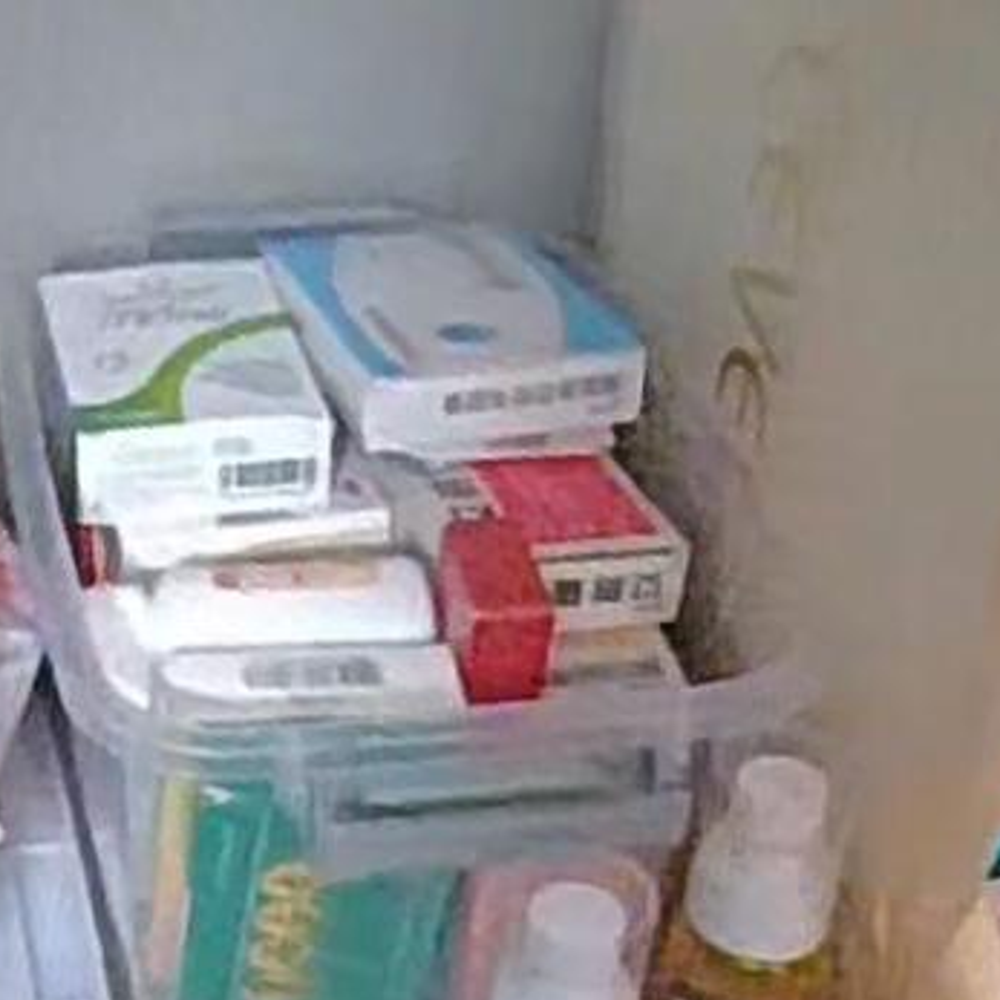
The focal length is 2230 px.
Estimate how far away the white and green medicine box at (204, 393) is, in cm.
68.0
